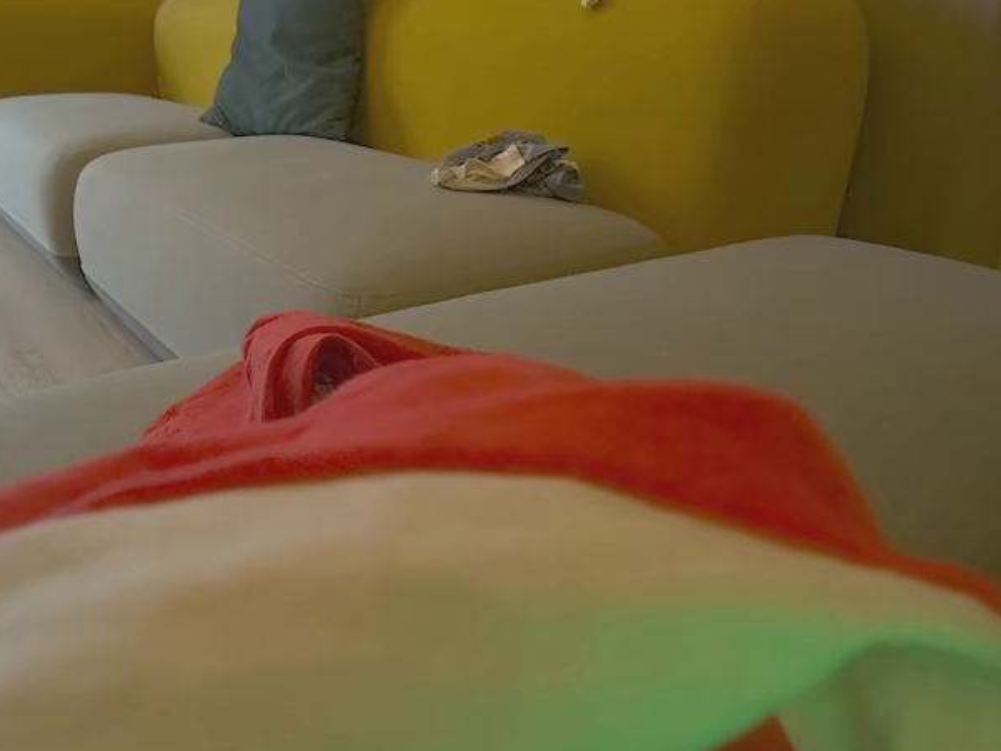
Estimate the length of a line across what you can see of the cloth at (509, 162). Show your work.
True size ≈ 19.1 cm
Opposite edges: (445, 156), (578, 169)
Size in pixels = √((578 - 445)² + (169 - 156)²) = 134 px
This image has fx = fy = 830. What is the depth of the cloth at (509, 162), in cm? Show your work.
Distance from the camera = focal length × true size / size in pixels = 830 × 19.1 / 134 = 118.3 cm
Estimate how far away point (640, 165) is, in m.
1.16
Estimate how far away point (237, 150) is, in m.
1.49
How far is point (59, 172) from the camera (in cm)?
168.0
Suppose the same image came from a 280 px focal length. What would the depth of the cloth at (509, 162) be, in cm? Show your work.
Distance from the camera = focal length × true size / size in pixels = 280 × 19.1 / 134 = 39.9 cm
